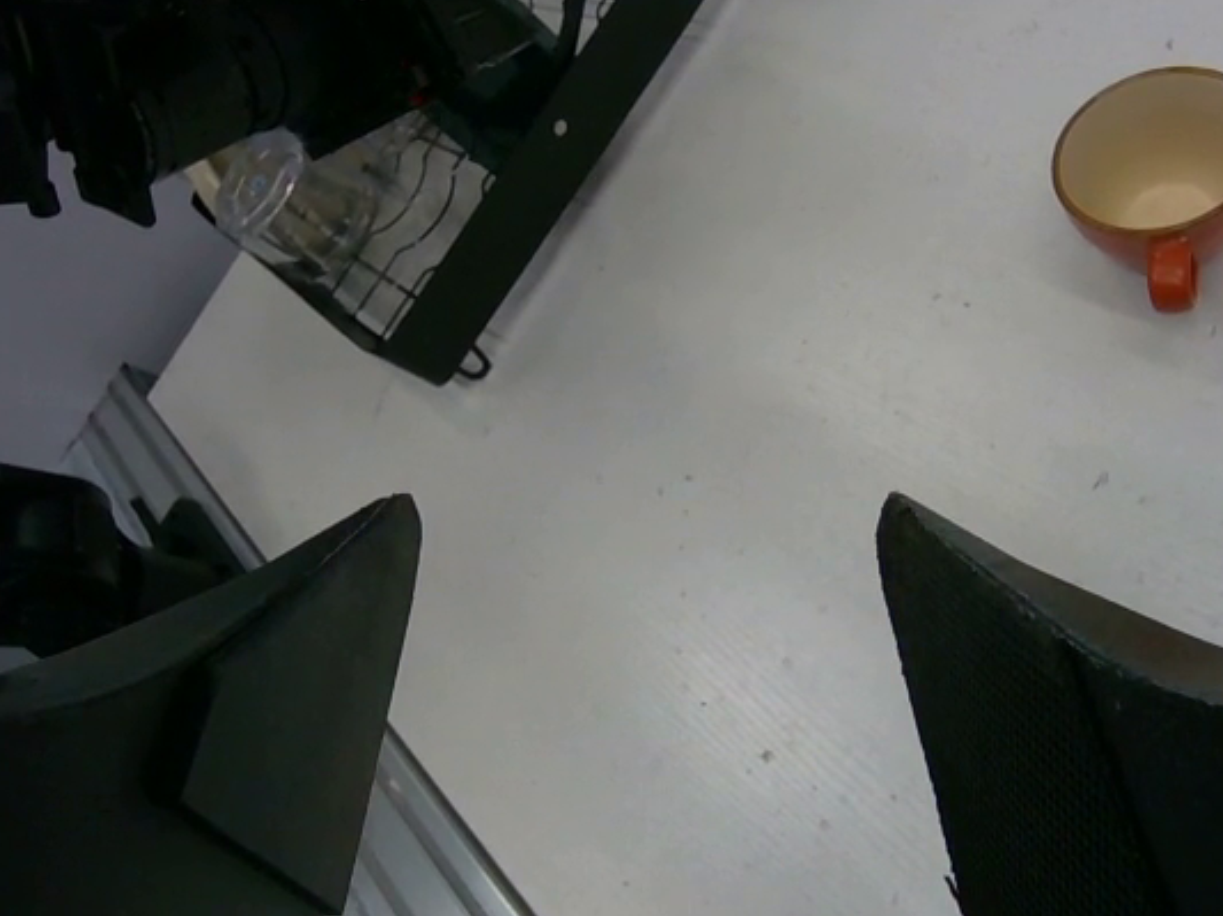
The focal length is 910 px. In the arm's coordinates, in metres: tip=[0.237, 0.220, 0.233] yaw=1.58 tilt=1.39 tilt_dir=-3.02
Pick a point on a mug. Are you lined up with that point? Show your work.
Mug: pixel (1162, 159)
Spot straight below the gripper: (984, 681)
Gap right in the picture ≈ 0.099 m
Gap up in the picture ≈ 0.170 m
Picture right, in the arm's axes = (cos(yaw), sin(yaw)) = (cos(1.58), sin(1.58)) = (-0.009, 1.000)
Picture up, in the arm's axes = (-sin(yaw), cos(yaw)) = (-1.000, -0.009)
Move = gap right * picture right + gap up * picture up = 0.099 * (-0.009, 1.000) + 0.170 * (-1.000, -0.009) = (-0.171, 0.097) m
Target = tip + move = (0.237, 0.220) + (-0.171, 0.097) = (0.066, 0.317) m
Length of the move = sqrt((-0.171)^2 + 0.097^2) = 0.197 m
Lined up (within 0.02 m)? 0.197 >= 0.02, so no
